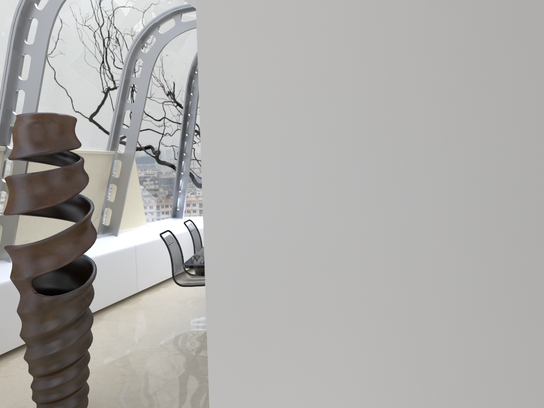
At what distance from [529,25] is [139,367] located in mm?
3789

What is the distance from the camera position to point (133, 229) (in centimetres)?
612

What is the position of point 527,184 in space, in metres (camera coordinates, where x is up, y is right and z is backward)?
(0.01, 0.13, -0.24)

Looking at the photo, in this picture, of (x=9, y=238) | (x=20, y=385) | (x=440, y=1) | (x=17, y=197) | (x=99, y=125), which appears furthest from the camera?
(x=99, y=125)

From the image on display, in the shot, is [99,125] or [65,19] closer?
[65,19]

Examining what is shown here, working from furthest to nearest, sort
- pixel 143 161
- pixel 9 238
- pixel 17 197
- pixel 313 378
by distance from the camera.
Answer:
pixel 143 161
pixel 9 238
pixel 17 197
pixel 313 378

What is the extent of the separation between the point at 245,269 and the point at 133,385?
3.38 m

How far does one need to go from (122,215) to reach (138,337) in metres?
2.21

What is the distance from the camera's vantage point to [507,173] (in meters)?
0.24

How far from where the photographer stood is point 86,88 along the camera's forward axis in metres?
4.86

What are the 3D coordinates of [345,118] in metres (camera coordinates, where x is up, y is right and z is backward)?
(0.05, 0.04, -0.26)

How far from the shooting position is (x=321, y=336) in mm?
274

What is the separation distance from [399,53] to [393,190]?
0.24 ft

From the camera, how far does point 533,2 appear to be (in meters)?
0.23

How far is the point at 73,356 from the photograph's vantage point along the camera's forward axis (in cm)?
272

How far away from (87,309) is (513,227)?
2.98 meters

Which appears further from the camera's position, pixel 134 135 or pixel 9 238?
pixel 134 135

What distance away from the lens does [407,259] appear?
0.85 feet

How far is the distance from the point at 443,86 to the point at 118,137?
5.63 meters

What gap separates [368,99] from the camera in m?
0.26

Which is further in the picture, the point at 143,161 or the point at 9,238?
the point at 143,161

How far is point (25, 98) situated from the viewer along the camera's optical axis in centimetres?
394

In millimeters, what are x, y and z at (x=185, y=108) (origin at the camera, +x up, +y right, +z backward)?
(1388, -1264, -6857)
